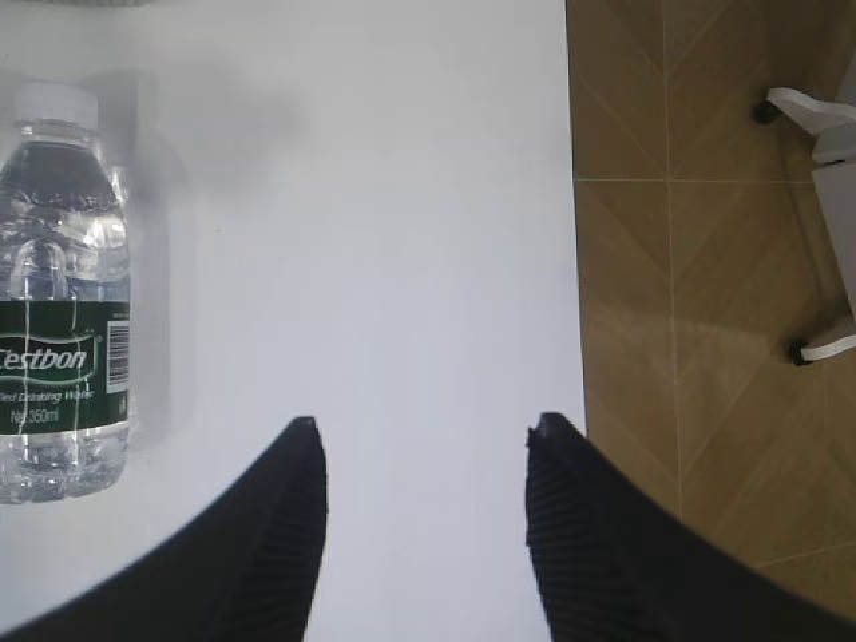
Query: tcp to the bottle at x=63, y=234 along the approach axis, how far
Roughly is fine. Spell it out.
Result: one hundred sixty-seven millimetres
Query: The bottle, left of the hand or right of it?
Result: left
